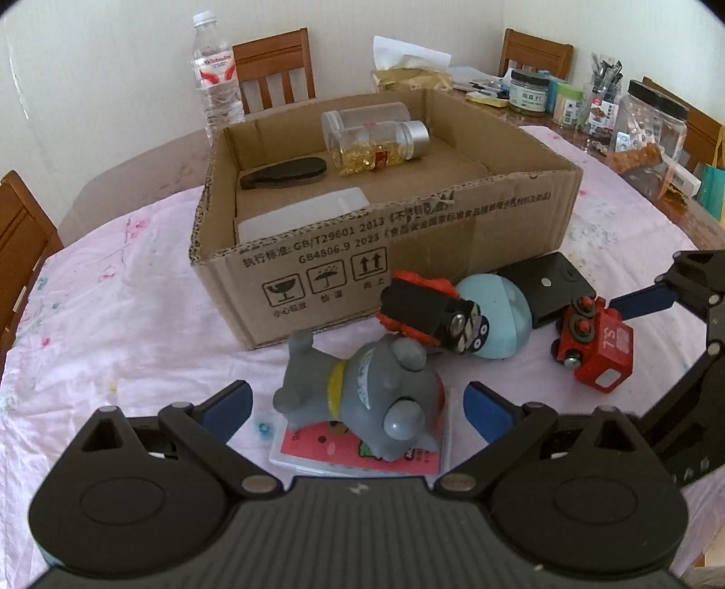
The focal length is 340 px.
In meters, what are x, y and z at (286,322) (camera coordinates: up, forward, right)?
(-0.010, 0.191, -0.041)

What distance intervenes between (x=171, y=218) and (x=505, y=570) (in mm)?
373

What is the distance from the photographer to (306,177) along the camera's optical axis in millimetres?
297

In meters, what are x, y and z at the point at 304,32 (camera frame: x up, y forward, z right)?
(0.944, 0.877, -0.188)

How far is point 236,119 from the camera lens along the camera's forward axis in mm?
412

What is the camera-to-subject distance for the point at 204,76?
344 mm

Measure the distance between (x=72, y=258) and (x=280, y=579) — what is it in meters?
0.43

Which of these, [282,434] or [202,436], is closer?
[202,436]

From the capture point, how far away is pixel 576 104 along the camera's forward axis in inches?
16.00

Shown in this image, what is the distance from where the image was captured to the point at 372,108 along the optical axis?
314 millimetres

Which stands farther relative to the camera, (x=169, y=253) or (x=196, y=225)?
(x=169, y=253)

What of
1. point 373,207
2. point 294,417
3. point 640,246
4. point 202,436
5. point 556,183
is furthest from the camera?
point 640,246

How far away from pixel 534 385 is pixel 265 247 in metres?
0.16

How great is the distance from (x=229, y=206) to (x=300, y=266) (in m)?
0.14

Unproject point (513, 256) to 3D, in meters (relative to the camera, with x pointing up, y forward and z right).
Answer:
(0.033, 0.215, 0.107)

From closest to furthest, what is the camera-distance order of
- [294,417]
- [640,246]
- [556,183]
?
[294,417] < [556,183] < [640,246]

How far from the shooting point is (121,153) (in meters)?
0.94

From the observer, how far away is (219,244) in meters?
0.20

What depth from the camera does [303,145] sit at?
1.136 feet

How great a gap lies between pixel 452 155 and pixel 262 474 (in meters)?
0.34

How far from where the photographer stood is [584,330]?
0.515 feet

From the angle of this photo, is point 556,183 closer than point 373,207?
No

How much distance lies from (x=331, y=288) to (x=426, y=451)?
98mm
